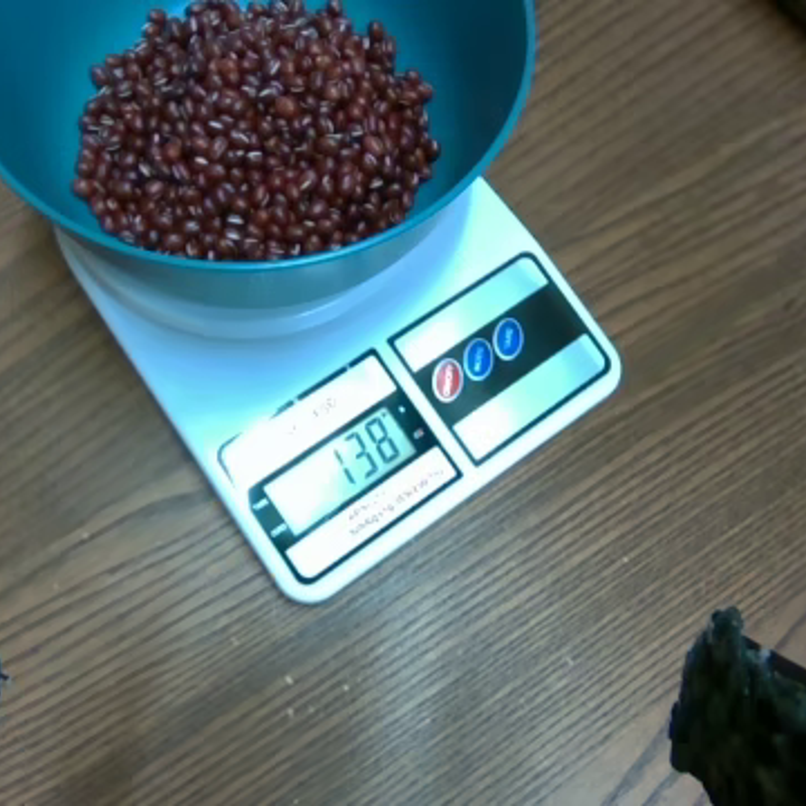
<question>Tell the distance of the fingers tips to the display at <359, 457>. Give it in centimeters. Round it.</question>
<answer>16 centimeters</answer>
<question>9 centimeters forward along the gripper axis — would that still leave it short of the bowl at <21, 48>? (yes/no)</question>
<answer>yes</answer>
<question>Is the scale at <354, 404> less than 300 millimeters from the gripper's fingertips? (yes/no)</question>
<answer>yes</answer>
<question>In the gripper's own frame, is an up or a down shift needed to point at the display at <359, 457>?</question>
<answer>down</answer>
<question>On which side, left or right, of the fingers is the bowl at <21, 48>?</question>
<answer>left</answer>
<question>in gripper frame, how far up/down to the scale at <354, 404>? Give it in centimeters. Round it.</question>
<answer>down by 4 centimeters</answer>
